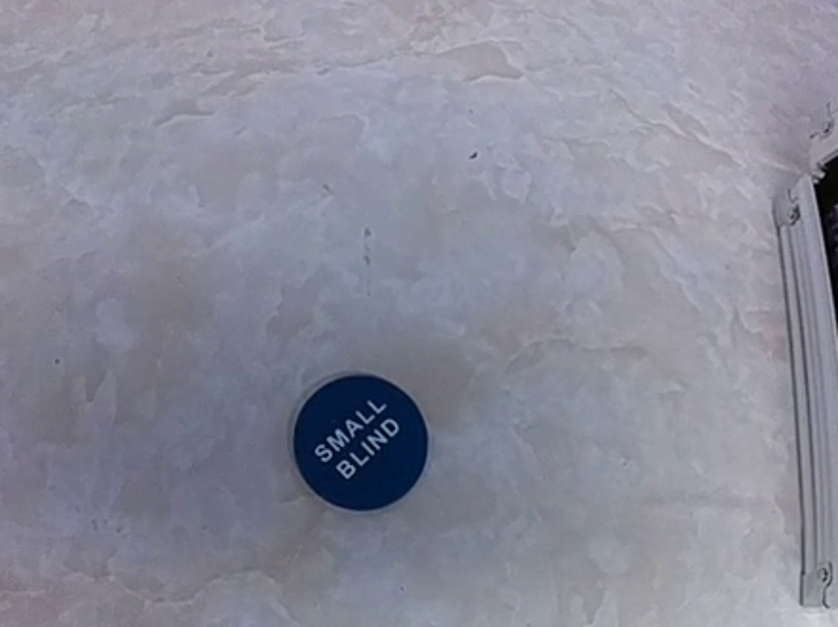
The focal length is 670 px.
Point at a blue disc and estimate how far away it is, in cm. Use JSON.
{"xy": [360, 441], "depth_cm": 23.4}
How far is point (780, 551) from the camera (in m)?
0.266
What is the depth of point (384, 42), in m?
0.297
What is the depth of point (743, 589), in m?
0.257
